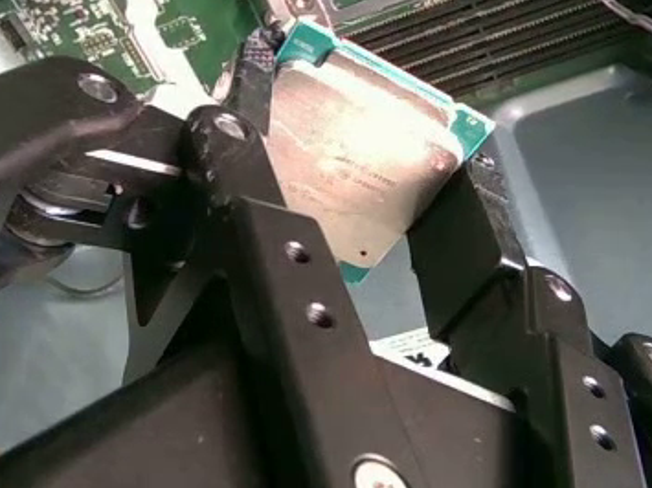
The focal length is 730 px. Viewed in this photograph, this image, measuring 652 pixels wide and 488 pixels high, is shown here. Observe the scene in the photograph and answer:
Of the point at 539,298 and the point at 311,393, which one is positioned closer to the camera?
the point at 311,393

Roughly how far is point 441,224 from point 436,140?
0.017 m

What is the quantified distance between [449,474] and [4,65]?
26.4cm

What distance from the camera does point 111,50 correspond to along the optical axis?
0.870 ft

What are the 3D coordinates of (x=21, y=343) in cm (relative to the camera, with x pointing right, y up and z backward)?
(-12.0, -3.9, -28.6)

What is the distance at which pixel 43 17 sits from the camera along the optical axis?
0.843 ft

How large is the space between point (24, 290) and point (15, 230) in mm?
227

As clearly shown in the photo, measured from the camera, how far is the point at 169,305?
105 millimetres

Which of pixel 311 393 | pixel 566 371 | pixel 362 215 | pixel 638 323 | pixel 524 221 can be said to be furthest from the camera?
pixel 524 221

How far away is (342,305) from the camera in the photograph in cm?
8.6

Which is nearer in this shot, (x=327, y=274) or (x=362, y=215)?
(x=327, y=274)

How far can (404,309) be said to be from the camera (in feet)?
0.729

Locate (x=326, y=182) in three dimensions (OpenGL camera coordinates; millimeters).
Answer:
(0, 13, -148)

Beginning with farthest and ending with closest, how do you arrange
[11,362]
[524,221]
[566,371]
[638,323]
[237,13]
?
[11,362] → [237,13] → [524,221] → [638,323] → [566,371]

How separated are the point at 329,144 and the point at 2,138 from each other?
0.225 ft

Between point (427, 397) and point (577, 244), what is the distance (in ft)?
0.487

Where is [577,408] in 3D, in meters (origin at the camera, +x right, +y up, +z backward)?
(0.031, -0.020, -0.092)

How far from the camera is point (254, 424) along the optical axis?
0.074 metres

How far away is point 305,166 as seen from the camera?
0.477 feet

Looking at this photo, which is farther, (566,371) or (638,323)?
(638,323)

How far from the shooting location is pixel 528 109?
277 millimetres

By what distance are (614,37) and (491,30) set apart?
4.6 cm

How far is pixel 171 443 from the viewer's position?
0.068 meters
